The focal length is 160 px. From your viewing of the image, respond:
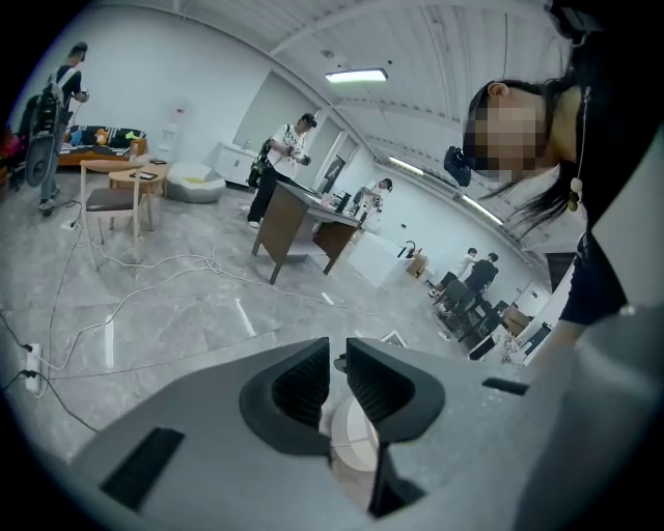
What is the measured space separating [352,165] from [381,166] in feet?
3.538

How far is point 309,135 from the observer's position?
122.27 inches

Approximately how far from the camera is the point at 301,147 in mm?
1673

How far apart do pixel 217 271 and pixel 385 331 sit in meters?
1.625

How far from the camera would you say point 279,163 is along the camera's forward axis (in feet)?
5.336

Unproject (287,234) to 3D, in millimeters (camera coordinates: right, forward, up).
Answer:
(-332, 1090, 199)

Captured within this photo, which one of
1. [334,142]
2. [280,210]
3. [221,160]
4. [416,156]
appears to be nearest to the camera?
[280,210]

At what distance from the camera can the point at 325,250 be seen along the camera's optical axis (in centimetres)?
181.1

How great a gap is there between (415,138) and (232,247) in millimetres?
3952

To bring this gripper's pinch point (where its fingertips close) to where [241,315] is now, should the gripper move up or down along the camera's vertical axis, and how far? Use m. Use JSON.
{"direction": "down", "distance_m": 0.286}

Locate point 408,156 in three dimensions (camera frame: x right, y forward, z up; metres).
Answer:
(1.890, 3.314, 2.718)

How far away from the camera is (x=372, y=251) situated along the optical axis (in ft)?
7.415

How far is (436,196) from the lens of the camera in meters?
4.041

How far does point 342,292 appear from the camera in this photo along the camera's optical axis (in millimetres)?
1698

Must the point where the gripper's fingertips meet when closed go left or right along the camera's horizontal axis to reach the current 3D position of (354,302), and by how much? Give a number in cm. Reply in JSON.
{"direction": "right", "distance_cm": 21.2}

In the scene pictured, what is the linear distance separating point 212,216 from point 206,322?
1425 millimetres

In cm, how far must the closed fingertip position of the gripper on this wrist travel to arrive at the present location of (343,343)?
115.9

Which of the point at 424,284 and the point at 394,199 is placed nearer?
the point at 424,284

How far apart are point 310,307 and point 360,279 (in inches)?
43.33

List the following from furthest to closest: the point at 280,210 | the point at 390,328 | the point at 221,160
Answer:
the point at 221,160, the point at 390,328, the point at 280,210

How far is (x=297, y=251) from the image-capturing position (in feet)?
4.893

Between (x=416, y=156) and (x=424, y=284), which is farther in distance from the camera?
(x=424, y=284)

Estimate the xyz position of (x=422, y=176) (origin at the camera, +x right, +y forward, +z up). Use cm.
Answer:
(264.1, 395.0, 255.6)

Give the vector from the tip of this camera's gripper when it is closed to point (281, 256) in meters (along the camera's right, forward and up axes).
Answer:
(-0.403, 1.035, 0.097)

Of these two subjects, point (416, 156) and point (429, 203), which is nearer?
point (416, 156)

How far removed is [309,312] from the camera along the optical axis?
121.8 cm

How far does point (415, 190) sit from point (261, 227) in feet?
15.918
